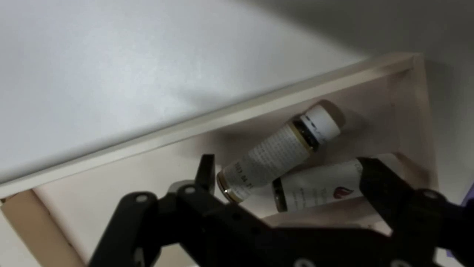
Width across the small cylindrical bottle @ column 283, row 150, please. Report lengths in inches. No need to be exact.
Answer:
Approx. 1 in
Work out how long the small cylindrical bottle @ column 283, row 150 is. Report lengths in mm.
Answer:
Approx. 91 mm
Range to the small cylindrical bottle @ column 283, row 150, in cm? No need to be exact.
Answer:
Approx. 16 cm
